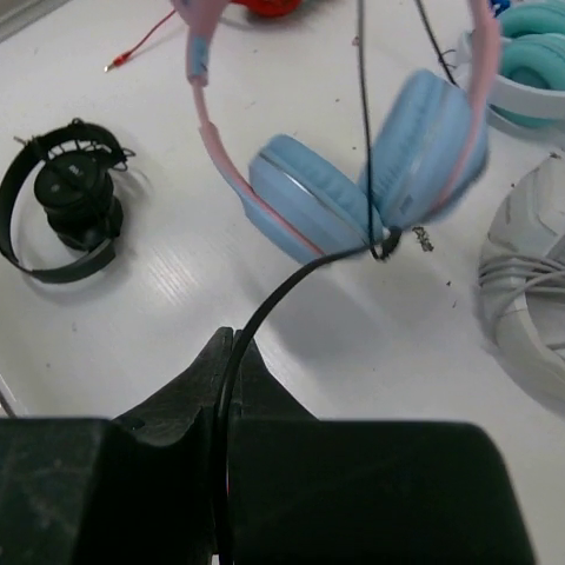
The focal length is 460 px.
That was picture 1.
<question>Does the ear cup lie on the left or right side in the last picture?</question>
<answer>right</answer>
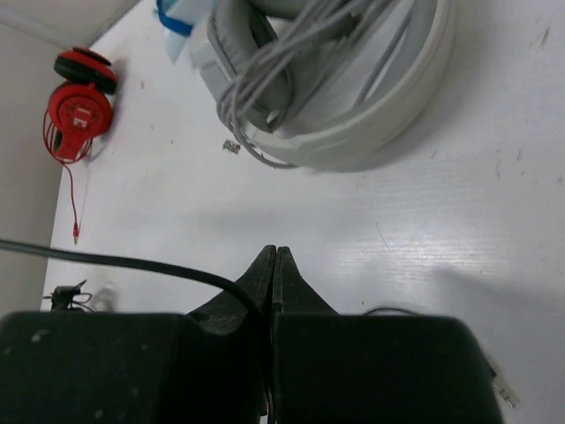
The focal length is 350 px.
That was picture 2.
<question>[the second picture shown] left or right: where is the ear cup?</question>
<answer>left</answer>
